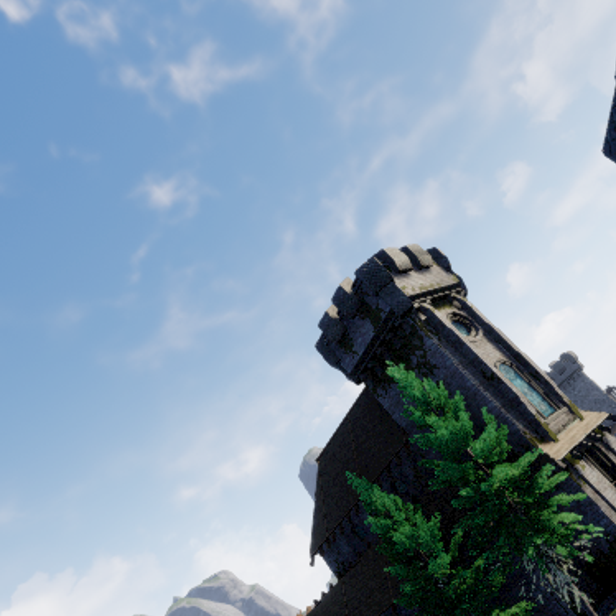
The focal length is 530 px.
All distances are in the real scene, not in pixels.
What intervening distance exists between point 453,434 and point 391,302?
33.1 ft

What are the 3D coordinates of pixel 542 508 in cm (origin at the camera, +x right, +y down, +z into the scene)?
(932, 789, 1983)

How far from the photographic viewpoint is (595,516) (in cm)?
2306

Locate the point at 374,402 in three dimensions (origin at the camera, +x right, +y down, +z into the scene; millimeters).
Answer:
(4685, 6451, 34915)

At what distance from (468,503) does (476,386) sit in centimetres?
677

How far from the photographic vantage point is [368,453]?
34175 mm

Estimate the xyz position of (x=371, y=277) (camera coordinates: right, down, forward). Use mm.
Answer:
(3727, -1620, 29455)

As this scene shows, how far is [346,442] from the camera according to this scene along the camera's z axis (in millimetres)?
37645

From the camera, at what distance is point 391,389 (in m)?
31.0

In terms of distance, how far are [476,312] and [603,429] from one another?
9.27 metres

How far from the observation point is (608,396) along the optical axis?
7442 centimetres

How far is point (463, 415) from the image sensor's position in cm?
2049

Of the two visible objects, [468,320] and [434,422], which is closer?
[434,422]

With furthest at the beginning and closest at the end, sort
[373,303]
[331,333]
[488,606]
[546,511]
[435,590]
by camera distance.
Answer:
1. [331,333]
2. [373,303]
3. [488,606]
4. [435,590]
5. [546,511]

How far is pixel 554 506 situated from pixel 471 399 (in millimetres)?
8086

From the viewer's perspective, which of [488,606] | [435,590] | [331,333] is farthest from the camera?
[331,333]

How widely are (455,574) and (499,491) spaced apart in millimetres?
5657

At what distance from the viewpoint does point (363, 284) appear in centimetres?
3043

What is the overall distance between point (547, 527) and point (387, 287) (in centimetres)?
1457

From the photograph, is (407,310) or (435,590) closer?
(435,590)

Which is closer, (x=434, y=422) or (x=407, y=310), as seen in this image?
(x=434, y=422)

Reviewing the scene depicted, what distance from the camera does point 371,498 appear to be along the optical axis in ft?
80.7

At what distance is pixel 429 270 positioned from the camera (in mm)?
32487
